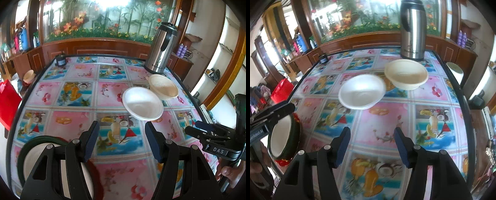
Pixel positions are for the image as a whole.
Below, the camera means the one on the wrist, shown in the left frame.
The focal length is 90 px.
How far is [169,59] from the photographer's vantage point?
48.99 inches

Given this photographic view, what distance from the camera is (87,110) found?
10.98 inches

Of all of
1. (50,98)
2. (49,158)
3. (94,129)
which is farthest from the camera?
(50,98)

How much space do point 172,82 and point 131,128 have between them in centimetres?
29.8

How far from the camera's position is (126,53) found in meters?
1.184

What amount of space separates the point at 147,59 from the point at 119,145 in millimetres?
469

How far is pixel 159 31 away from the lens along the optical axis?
0.356m

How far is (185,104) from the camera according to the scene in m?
0.384

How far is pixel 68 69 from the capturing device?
0.406 m

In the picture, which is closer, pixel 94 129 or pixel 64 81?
pixel 94 129

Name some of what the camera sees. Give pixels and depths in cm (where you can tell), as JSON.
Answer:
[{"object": "steel thermos jug", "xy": [161, 47], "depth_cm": 37.2}, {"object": "red chair", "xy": [7, 103]}, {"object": "white bowl", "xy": [143, 103], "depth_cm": 33.2}, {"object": "cream ribbed bowl", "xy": [163, 87], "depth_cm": 42.7}, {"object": "small dark jar", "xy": [60, 60], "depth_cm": 39.0}, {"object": "table", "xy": [74, 123], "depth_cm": 24.1}]

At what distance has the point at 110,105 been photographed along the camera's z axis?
0.307 meters

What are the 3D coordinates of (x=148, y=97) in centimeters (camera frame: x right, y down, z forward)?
(9.4, -1.1, 32.3)

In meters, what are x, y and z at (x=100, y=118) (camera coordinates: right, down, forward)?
(-0.062, 0.052, 0.270)

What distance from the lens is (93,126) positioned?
0.101 m

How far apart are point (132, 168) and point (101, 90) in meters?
0.274

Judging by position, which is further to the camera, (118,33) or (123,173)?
(118,33)

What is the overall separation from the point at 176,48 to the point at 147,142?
5.194 feet
